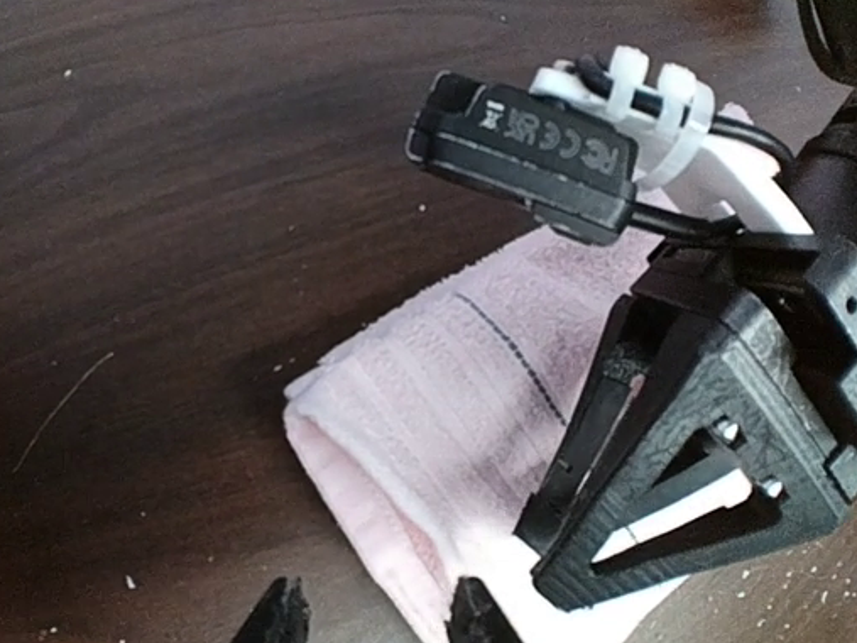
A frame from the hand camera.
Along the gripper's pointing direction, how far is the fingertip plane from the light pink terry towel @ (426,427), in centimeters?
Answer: roughly 7.9 cm
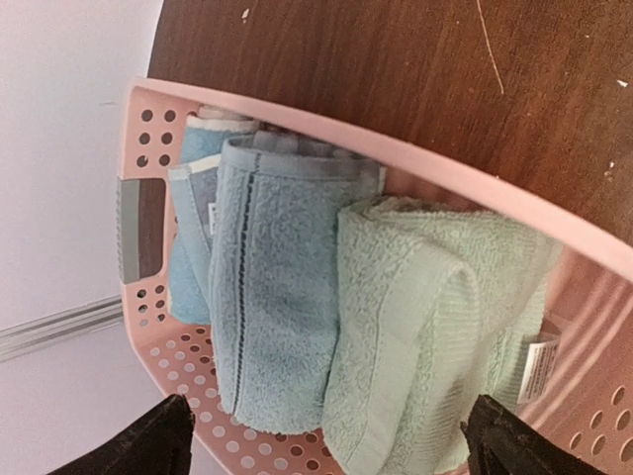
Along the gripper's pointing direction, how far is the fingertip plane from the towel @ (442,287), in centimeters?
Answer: roughly 1.4 cm
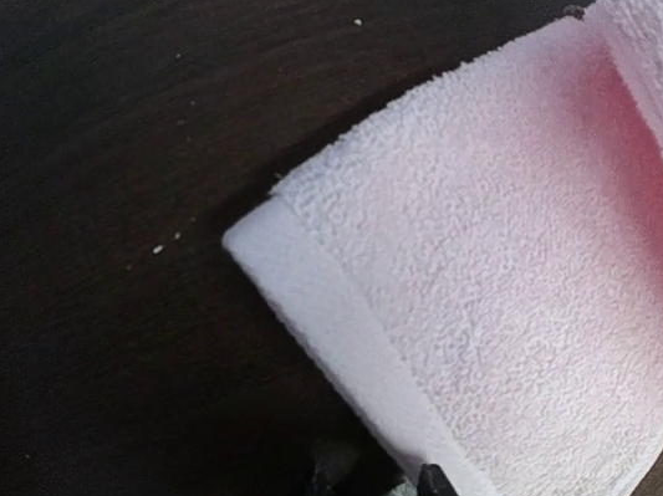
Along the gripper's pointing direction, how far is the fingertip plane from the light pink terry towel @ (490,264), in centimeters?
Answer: roughly 3.2 cm
